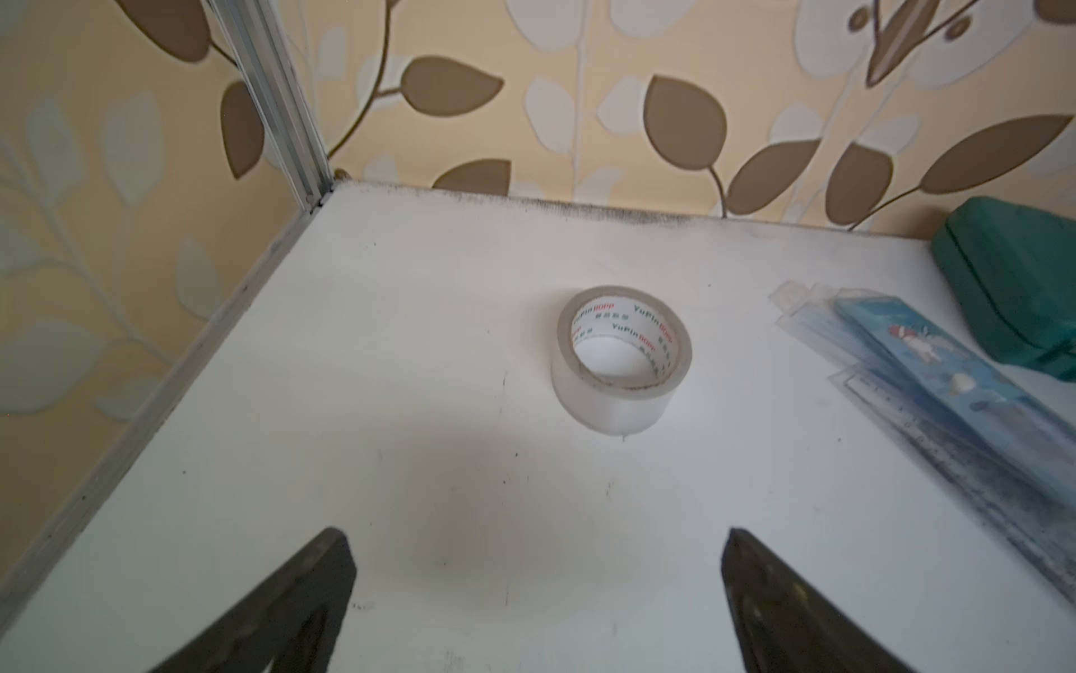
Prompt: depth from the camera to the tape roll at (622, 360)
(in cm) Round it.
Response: 31 centimetres.

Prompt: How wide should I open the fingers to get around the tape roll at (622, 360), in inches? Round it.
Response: 4 inches.

